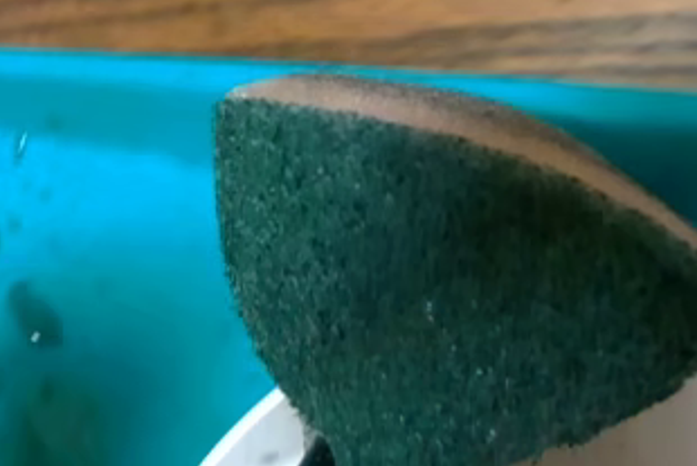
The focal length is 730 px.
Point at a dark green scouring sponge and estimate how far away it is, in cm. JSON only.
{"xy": [489, 302], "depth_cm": 7.0}
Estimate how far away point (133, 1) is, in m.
0.156
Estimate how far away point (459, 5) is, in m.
0.128
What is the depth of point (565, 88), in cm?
10.5
